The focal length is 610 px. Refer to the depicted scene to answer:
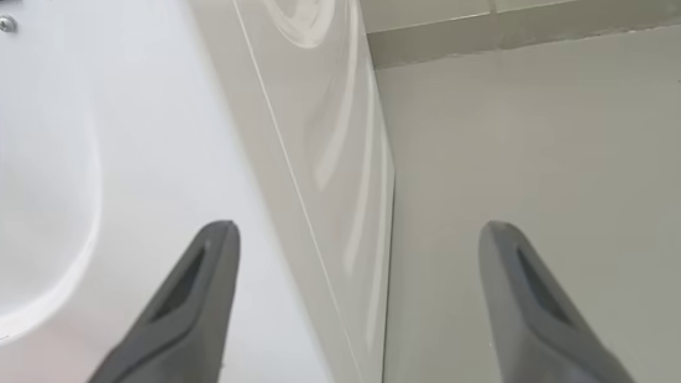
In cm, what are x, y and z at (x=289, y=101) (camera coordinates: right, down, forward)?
(-3.2, -5.6, 38.6)

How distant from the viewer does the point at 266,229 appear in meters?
0.34

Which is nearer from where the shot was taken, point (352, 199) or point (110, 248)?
point (110, 248)

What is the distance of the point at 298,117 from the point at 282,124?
1.50 inches

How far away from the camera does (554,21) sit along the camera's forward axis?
3.504 ft

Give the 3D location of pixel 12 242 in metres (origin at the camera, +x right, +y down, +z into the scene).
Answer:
(-0.215, 0.034, 0.397)

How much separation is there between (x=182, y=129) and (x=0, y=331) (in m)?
0.25

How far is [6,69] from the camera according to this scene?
1.027 ft

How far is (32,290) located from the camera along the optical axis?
0.42 m

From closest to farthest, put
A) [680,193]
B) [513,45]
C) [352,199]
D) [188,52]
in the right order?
[188,52]
[352,199]
[680,193]
[513,45]

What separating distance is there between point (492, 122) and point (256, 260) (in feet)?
2.18

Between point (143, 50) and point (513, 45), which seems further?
point (513, 45)

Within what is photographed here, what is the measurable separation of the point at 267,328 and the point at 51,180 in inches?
6.28

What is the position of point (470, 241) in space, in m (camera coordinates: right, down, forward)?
(0.159, 0.062, 0.742)

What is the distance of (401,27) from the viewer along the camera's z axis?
1.12m

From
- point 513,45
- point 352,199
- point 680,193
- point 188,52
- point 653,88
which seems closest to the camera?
point 188,52

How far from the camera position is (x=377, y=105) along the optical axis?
2.546 ft

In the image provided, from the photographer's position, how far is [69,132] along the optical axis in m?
0.33

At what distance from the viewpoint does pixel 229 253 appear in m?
0.10

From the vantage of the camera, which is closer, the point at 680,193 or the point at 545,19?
the point at 680,193

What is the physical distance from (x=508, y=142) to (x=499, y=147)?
1.7 cm

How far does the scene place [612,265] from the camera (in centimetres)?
66.1

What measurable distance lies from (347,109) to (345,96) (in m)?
0.01
